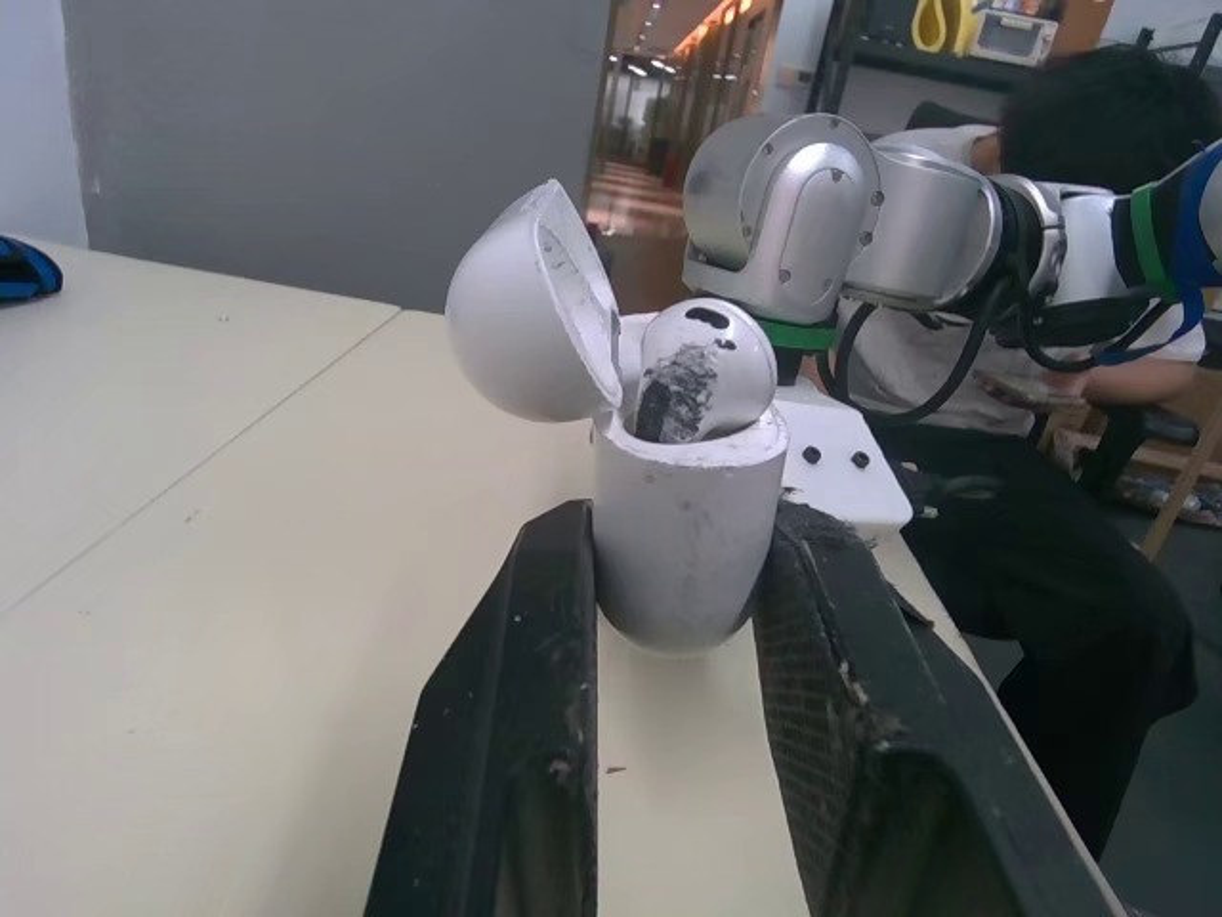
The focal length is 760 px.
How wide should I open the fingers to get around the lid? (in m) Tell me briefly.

roughly 0.019 metres

